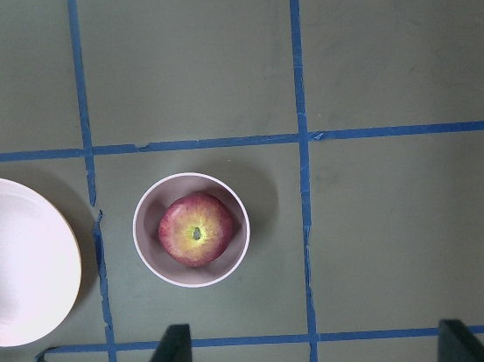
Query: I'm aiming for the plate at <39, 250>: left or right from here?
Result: left
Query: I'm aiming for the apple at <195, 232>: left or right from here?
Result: left
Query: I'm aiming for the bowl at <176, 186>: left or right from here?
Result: left
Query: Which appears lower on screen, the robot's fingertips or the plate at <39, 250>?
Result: the robot's fingertips
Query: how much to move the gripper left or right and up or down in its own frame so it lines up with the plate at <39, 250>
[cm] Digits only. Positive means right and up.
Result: (-29.6, -4.9)
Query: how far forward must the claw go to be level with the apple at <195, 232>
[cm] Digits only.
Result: 23.7
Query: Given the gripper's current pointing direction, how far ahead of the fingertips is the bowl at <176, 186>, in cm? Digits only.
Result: 27.8
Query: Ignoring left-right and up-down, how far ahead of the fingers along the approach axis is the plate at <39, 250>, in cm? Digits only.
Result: 30.3
